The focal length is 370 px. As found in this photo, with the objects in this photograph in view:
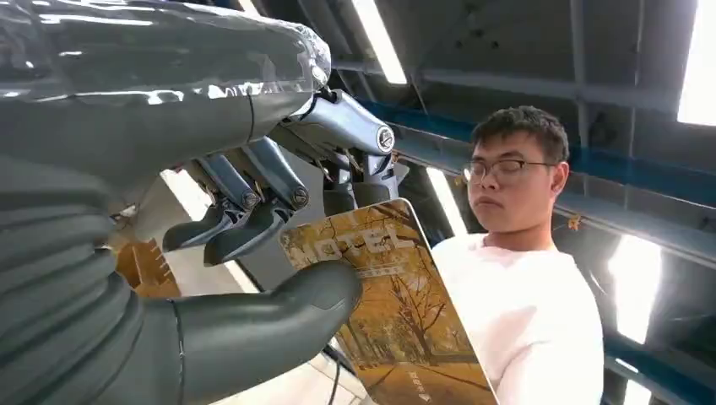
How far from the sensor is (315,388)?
0.483 meters
